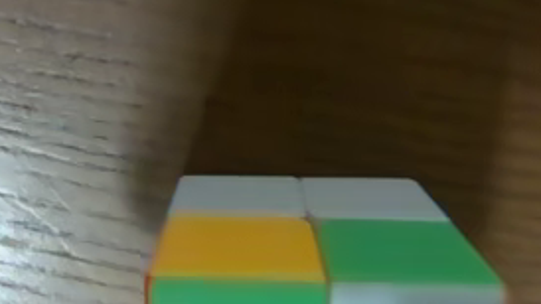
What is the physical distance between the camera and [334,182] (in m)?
0.129

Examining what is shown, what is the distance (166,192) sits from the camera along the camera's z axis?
134mm

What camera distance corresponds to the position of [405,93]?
13.1 centimetres

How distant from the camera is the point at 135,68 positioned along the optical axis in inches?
5.05

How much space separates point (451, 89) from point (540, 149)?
0.023m

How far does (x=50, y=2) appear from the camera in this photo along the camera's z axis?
0.409 feet

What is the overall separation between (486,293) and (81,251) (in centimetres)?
8.7

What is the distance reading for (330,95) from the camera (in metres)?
0.130

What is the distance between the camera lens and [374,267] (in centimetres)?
9.0

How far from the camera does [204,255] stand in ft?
0.301

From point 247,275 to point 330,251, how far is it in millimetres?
15

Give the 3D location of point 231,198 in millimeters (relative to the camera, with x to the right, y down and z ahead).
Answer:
(-7, 9, 118)

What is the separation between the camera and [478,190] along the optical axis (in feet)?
0.447

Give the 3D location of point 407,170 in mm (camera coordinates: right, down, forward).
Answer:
(29, 4, 135)

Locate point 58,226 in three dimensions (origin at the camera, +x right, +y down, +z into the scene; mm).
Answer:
(-45, 16, 136)

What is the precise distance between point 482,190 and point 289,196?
1.77 inches

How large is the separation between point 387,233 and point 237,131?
0.042 m

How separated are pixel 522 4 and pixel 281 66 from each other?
49mm
